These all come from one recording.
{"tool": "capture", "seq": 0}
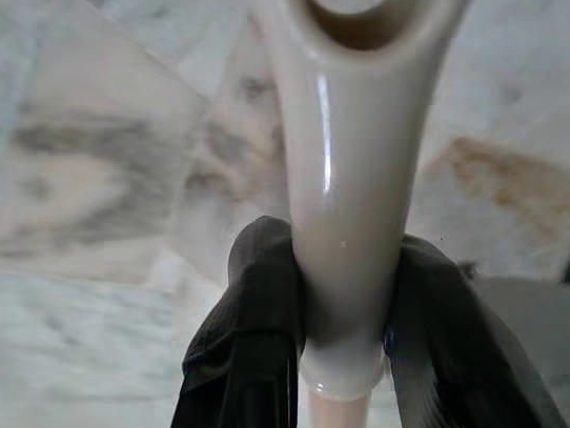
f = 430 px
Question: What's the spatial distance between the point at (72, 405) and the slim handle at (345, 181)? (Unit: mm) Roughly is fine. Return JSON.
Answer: {"value_mm": 948}

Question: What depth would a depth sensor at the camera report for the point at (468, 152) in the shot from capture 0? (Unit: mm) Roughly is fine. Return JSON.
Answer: {"value_mm": 619}

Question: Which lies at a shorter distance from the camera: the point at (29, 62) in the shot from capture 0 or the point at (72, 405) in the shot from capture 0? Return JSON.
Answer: {"value": "point at (29, 62) in the shot from capture 0"}

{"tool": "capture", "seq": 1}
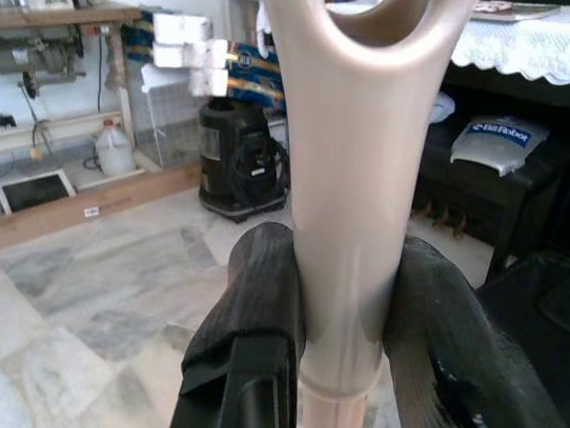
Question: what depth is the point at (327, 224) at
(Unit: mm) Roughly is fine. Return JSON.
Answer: {"value_mm": 73}

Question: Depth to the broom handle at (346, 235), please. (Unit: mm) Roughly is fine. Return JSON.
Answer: {"value_mm": 73}

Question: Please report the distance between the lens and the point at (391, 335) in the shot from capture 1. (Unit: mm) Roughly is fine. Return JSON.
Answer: {"value_mm": 85}

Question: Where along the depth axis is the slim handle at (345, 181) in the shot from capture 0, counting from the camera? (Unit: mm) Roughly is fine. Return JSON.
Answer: {"value_mm": 66}

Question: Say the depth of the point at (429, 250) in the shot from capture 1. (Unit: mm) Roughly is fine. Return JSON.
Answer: {"value_mm": 84}

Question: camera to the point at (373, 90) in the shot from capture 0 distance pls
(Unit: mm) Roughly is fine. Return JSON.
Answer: {"value_mm": 59}

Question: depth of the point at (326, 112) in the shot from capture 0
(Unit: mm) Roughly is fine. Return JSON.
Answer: {"value_mm": 61}

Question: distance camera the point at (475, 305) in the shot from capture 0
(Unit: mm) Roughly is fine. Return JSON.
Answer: {"value_mm": 68}

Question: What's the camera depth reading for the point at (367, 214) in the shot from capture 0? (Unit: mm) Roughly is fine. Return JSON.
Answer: {"value_mm": 70}

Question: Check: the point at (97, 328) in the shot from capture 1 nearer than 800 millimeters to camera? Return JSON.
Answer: {"value": false}

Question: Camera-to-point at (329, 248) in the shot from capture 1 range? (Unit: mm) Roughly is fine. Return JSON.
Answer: {"value_mm": 75}

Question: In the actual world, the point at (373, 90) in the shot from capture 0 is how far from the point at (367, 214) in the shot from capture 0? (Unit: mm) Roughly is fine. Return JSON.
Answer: {"value_mm": 20}

